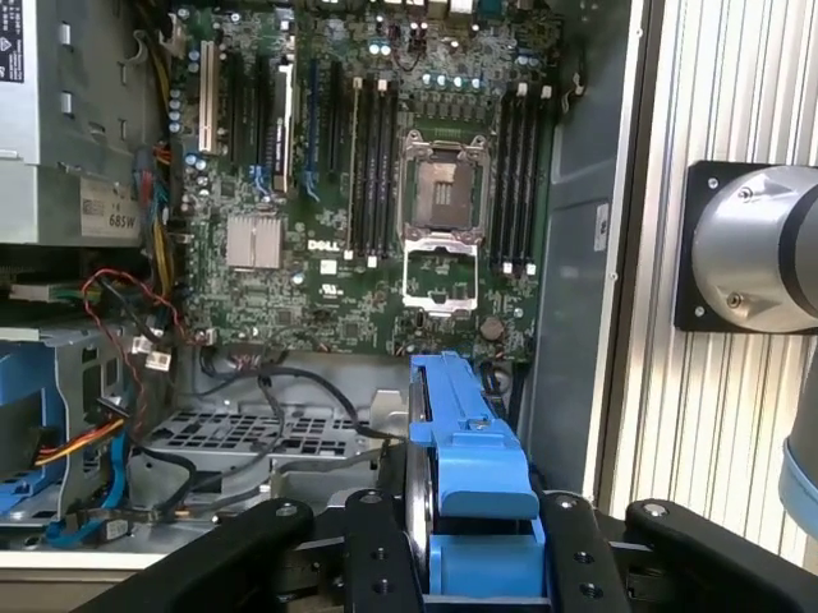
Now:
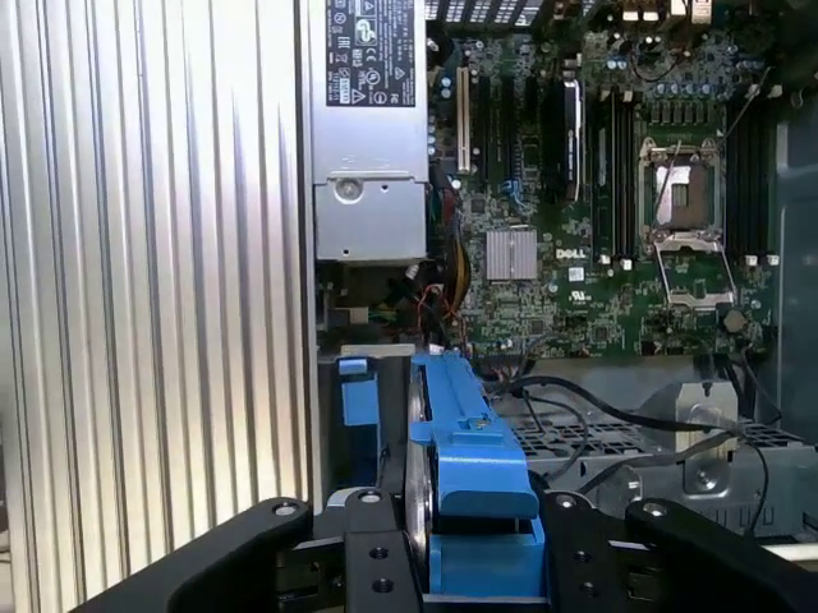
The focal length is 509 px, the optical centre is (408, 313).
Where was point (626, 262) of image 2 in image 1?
[371, 259]
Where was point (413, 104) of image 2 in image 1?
[21, 79]
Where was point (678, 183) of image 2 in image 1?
[441, 180]
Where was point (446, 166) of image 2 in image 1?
[191, 145]
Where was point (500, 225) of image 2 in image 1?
[250, 210]
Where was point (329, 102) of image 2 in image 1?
out of view
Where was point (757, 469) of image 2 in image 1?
hidden
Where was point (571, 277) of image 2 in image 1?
[323, 270]
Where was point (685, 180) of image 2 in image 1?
[450, 178]
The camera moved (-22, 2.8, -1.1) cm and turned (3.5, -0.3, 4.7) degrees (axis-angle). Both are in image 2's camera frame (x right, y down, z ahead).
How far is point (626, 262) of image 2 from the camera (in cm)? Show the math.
Same point in image 1: (371, 259)
Lens distortion: small
With the camera's turn undone = (371, 259) rotated by (-3.5, 0.3, -4.7) degrees = (371, 293)
Shift in x = 371 - 626 = -255 px
Pixels from centre = 371 - 408 = -37 px
Depth = (focal length × move right - pixels from centre × move ahead) / shift = (509 × (-22) - (-37) × (-1.1)) / (-255) = (-11198 - 40.7) / (-255) = -11238.7 / (-255) = 44.1 cm
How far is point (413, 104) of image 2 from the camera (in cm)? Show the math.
Same point in image 1: (21, 79)
Lens distortion: small
With the camera's turn undone = (21, 79) rotated by (-3.5, 0.3, -4.7) degrees = (18, 148)
Shift in x = 18 - 413 = -395 px
Pixels from centre = 18 - 408 = -390 px
Depth = (focal length × move right - pixels from centre × move ahead) / shift = (509 × (-22) - (-390) × (-1.1)) / (-395) = (-11198 - 429) / (-395) = -11627 / (-395) = 29.4 cm
